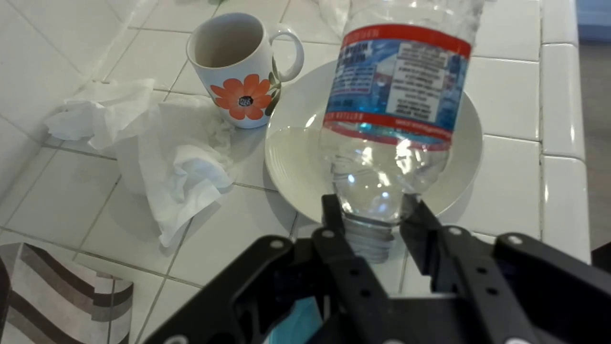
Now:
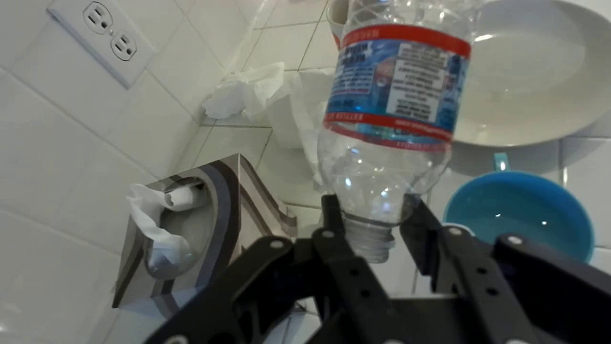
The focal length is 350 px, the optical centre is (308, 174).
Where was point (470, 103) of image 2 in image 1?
hidden
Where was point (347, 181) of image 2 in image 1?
moved
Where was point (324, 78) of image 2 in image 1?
[192, 111]
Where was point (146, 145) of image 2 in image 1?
out of view
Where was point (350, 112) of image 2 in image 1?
moved
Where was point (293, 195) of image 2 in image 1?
[134, 256]
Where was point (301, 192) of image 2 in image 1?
[144, 253]
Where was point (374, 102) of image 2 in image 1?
moved
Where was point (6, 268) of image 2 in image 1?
out of view
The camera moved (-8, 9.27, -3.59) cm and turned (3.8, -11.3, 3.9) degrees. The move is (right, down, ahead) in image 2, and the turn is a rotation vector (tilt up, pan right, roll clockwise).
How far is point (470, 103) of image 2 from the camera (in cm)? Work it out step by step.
In image 1: hidden, so can't triangulate
Depth ≈ 39.3 cm
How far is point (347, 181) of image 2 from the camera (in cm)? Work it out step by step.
In image 1: it moved, so can't triangulate
Depth ≈ 14.7 cm
